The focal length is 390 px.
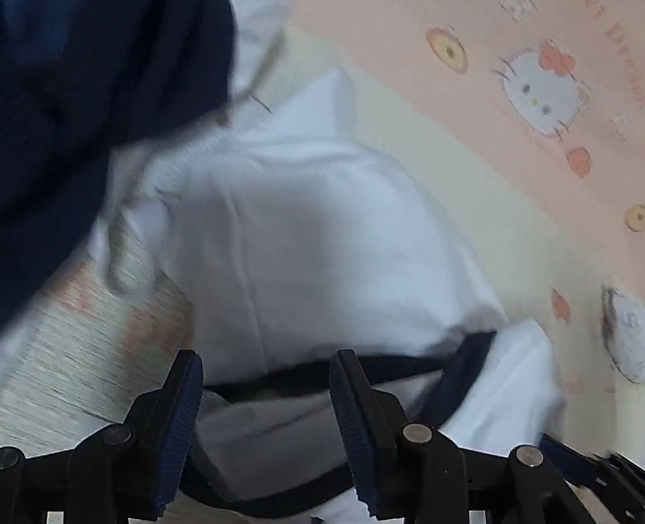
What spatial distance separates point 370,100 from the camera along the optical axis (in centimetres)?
29.0

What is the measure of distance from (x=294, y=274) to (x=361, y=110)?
0.171 meters

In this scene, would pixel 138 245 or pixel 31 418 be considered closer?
pixel 31 418

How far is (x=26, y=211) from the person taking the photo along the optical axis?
0.092 meters

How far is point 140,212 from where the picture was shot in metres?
0.163

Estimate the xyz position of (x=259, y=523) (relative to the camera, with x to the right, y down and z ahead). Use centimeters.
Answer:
(-2.3, 11.0, 13.5)

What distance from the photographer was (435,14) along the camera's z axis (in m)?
0.402

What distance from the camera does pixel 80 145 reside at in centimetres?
10.3

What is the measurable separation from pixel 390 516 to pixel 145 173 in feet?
0.567

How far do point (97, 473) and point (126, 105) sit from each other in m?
0.115

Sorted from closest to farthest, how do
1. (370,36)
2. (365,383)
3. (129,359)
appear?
1. (365,383)
2. (129,359)
3. (370,36)

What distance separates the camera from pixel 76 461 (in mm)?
57

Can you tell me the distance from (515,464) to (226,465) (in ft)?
0.360

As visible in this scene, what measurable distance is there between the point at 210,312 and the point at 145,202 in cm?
6.1

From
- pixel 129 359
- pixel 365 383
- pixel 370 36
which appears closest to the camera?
pixel 365 383

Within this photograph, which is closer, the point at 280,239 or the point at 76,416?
the point at 76,416

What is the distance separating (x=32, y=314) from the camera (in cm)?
12.3

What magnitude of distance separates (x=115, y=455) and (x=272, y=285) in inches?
4.12

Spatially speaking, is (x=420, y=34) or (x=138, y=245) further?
(x=420, y=34)

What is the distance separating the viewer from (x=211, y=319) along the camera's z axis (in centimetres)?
15.9

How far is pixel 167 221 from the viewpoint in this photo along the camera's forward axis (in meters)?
0.169

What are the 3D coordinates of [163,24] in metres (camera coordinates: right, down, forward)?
(-0.055, -0.088, 0.114)

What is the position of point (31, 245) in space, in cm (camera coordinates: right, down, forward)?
(-9.1, -0.6, 9.7)
